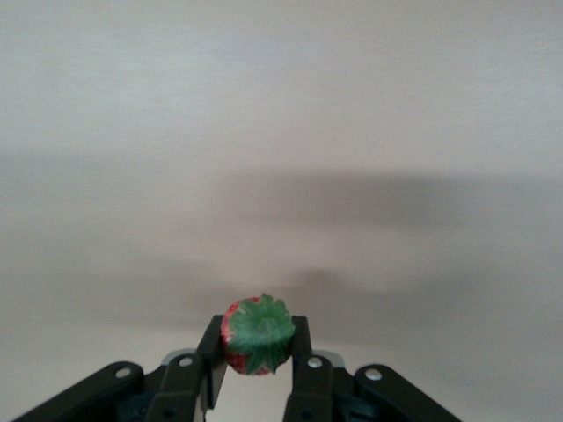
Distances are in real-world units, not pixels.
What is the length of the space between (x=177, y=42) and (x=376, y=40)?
0.11 m

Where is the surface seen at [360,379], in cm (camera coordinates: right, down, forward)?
(2.4, 5.3, 10.7)

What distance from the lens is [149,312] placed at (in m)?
0.22

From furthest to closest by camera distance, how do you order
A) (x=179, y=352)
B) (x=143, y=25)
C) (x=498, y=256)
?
(x=498, y=256) → (x=143, y=25) → (x=179, y=352)

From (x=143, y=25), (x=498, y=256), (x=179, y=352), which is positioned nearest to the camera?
(x=179, y=352)

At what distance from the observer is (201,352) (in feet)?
0.41

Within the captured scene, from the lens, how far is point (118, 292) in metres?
0.22

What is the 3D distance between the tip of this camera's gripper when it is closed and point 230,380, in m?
0.09

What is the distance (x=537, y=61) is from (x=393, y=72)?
0.07m

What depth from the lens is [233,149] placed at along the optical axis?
0.19m

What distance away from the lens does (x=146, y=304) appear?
218mm

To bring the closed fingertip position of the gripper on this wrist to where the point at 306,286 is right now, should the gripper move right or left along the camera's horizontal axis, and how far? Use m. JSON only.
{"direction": "right", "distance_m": 0.025}

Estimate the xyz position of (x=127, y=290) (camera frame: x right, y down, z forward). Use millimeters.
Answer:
(-99, 50, 216)

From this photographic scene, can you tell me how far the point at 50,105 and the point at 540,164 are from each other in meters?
0.28

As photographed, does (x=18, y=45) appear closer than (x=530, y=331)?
Yes

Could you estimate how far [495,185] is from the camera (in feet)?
0.64

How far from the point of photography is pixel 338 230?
0.20 meters

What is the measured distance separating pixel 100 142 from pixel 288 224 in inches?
4.66

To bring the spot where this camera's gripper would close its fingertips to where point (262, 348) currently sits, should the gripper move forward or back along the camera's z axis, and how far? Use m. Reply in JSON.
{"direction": "back", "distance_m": 0.034}

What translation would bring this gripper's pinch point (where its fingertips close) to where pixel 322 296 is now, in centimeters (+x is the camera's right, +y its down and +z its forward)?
(3.5, -0.7, 4.9)

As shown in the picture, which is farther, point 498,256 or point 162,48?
point 498,256

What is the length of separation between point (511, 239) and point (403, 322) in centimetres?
8.2

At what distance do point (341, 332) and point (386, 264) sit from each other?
0.176 feet

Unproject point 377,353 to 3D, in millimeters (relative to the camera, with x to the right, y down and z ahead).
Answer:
(61, 93, 221)

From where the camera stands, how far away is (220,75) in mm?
185

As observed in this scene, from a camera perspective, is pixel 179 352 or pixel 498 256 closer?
pixel 179 352

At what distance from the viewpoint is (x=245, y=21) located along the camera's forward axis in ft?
0.58
